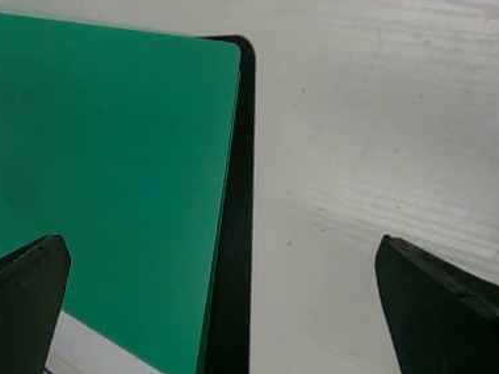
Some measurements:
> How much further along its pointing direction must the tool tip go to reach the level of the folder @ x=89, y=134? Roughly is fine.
6 inches
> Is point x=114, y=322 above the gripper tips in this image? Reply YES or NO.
NO
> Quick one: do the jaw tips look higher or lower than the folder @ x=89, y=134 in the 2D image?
lower
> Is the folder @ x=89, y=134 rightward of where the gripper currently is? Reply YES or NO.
NO
